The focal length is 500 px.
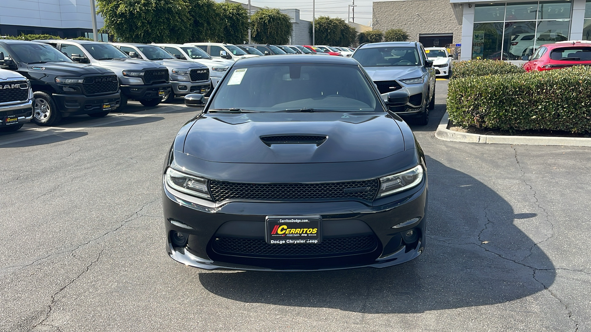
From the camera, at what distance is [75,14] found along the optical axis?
52.1m

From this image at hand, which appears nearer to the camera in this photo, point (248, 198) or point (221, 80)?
point (248, 198)

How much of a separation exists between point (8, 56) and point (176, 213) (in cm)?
1029

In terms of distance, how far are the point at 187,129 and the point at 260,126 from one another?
62cm

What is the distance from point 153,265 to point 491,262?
272cm

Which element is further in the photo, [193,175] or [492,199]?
[492,199]

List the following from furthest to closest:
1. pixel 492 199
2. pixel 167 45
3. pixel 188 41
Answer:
pixel 188 41
pixel 167 45
pixel 492 199

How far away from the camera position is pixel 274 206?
3125 millimetres

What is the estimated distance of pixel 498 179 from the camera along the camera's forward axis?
648cm

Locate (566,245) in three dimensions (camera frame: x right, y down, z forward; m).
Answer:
(2.37, 0.70, 4.33)

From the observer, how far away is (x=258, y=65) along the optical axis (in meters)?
5.04

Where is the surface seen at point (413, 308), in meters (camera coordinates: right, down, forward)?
(0.78, 0.94, 3.26)

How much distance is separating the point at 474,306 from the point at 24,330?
113 inches

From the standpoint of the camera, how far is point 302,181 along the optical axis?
315 centimetres

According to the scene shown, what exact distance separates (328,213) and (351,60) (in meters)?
2.61

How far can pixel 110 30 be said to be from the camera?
23094 mm

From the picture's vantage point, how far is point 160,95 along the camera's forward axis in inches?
563

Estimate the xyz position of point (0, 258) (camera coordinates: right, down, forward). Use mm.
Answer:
(-2481, 775, 4164)

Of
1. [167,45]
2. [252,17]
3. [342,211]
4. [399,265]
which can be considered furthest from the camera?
[252,17]

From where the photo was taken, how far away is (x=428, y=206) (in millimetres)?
5383

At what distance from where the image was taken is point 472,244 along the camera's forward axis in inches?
171

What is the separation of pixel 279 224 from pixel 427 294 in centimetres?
120

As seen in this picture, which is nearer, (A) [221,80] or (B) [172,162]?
(B) [172,162]
